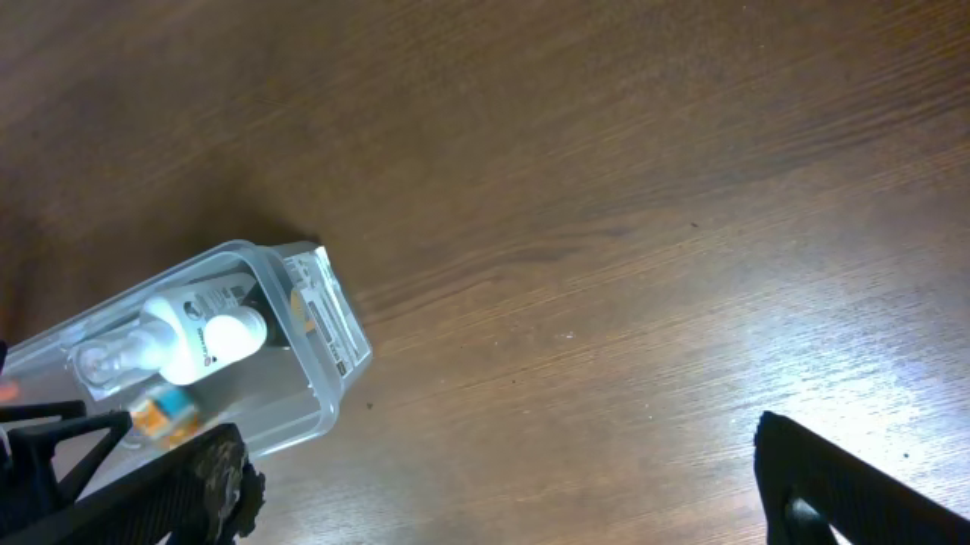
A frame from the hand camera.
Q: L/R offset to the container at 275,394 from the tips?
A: left: 18.1 centimeters
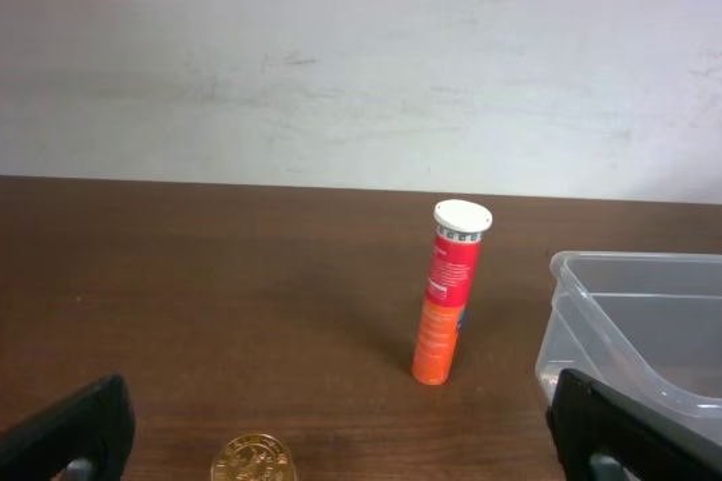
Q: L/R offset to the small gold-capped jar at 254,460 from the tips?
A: left: 4.3 centimeters
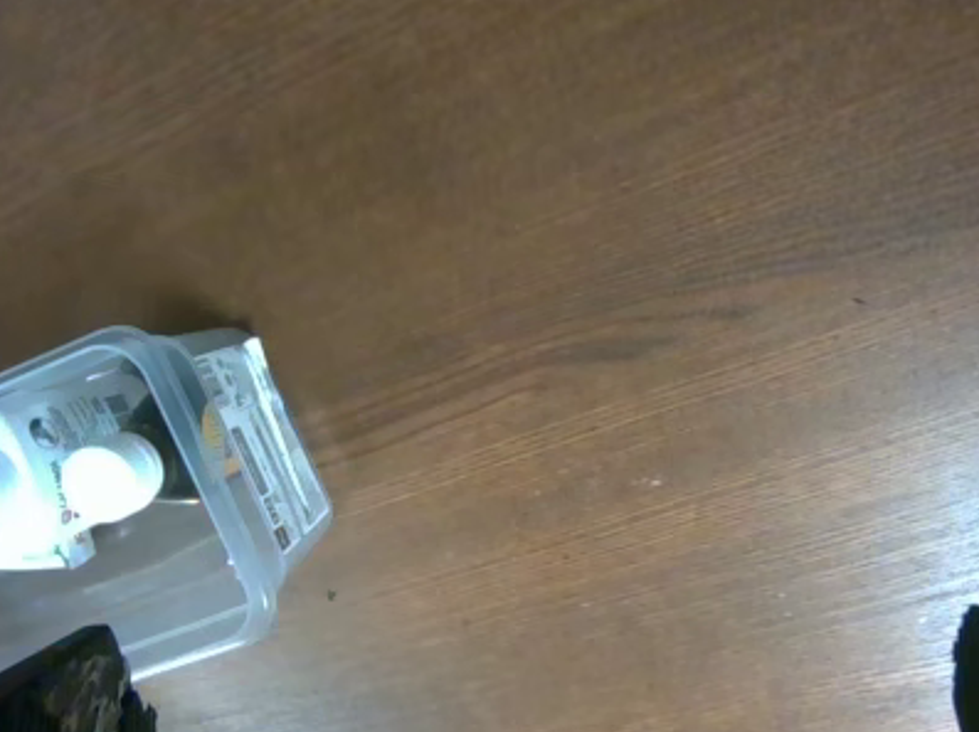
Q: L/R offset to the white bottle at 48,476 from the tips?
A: left: 18.3 centimeters
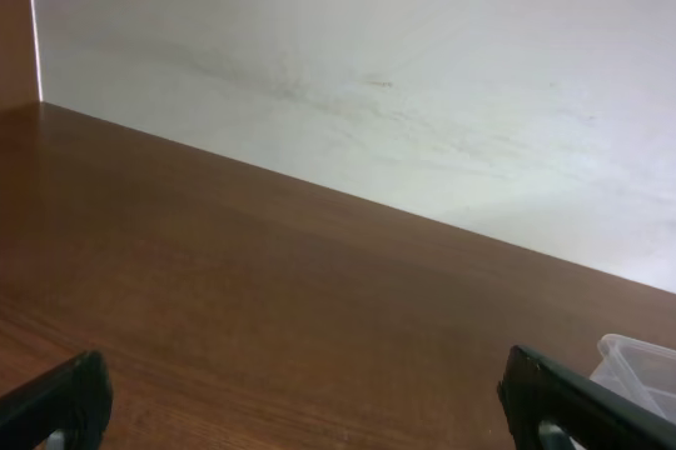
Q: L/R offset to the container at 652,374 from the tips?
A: right: 24.3 centimeters
